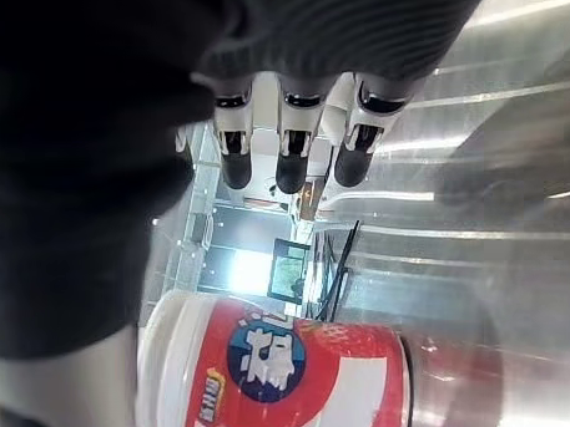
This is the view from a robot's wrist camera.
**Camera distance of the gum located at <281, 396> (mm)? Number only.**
114

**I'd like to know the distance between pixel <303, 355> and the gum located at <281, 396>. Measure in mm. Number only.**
15

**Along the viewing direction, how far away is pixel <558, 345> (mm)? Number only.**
97

